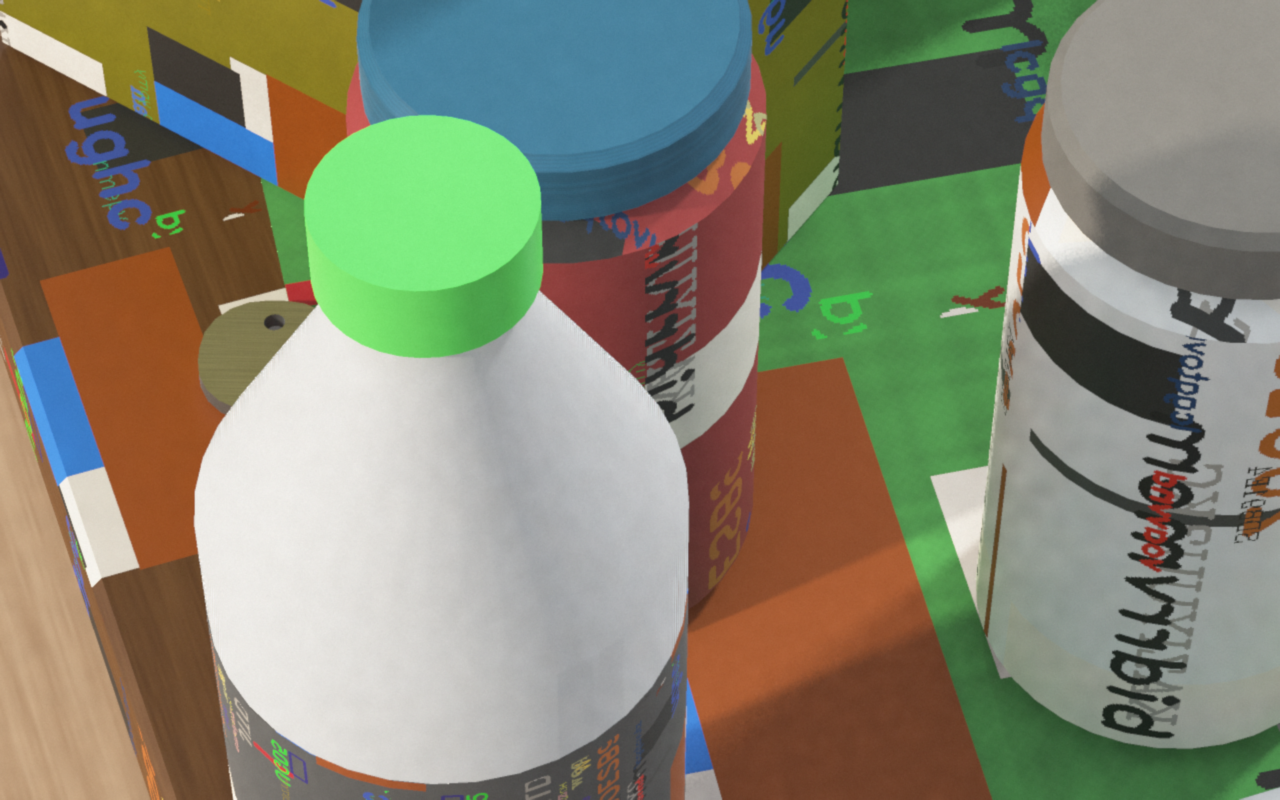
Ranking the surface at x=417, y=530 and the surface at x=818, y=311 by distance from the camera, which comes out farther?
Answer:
Ranking the surface at x=417, y=530 and the surface at x=818, y=311 by depth, the farther comes out as the surface at x=818, y=311.
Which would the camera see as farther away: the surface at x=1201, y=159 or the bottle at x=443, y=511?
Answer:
Between the surface at x=1201, y=159 and the bottle at x=443, y=511, the greater distance from the camera belongs to the surface at x=1201, y=159.
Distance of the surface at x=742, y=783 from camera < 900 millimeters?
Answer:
Yes
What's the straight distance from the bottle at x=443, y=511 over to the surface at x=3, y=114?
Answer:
Going straight from the bottle at x=443, y=511 to the surface at x=3, y=114 covers 298 millimeters.
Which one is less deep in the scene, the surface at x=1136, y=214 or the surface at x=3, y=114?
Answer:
Of the surface at x=1136, y=214 and the surface at x=3, y=114, the camera is closer to the surface at x=1136, y=214.
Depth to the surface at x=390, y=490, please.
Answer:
From the lens, the surface at x=390, y=490 is about 514 millimeters away.
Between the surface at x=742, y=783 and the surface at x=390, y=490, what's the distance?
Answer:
From the surface at x=742, y=783 to the surface at x=390, y=490 it is 186 millimeters.
